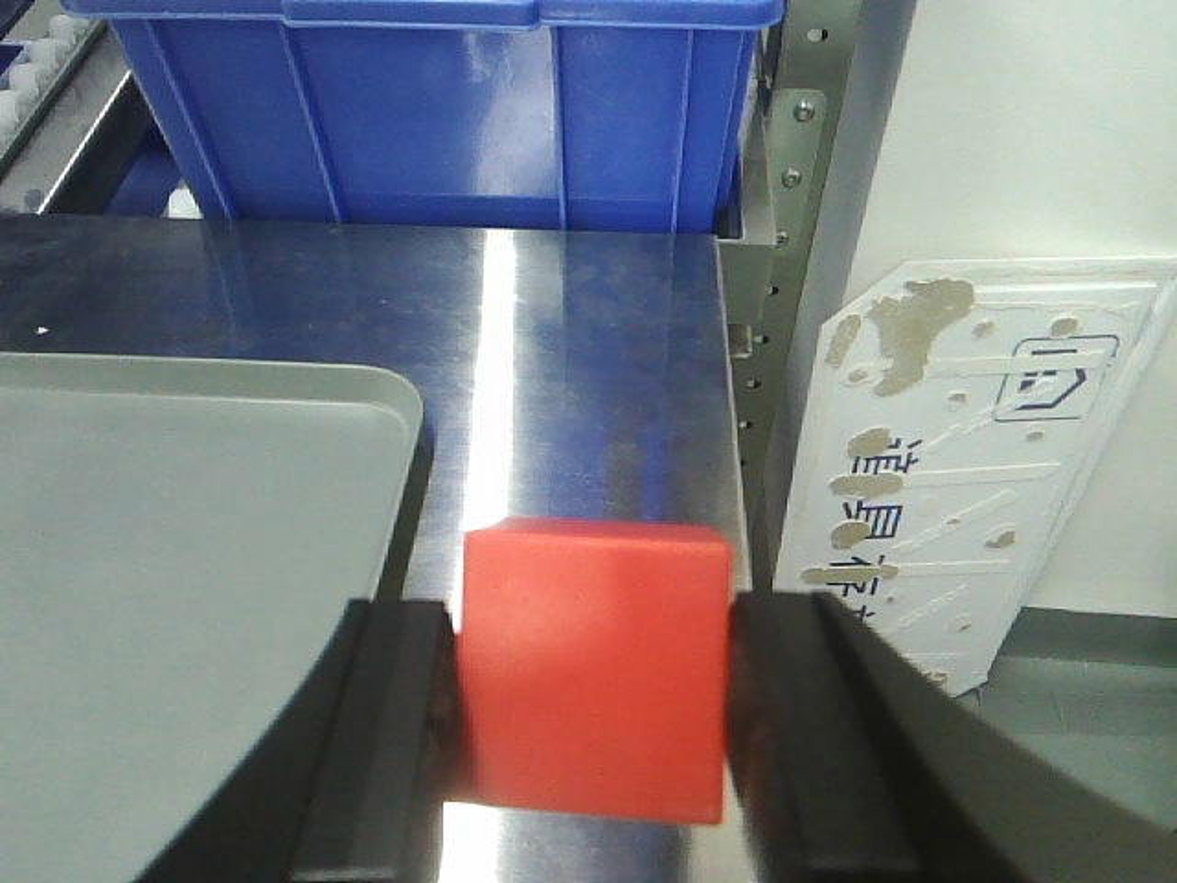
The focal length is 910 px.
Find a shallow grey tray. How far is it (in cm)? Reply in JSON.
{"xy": [197, 514], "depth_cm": 37.0}
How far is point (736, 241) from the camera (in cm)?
54.5
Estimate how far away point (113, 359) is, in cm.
41.8
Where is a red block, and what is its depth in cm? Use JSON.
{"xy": [594, 620], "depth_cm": 10.9}
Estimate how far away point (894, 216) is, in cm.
77.3
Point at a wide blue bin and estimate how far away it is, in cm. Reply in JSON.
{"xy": [578, 114], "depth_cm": 50.2}
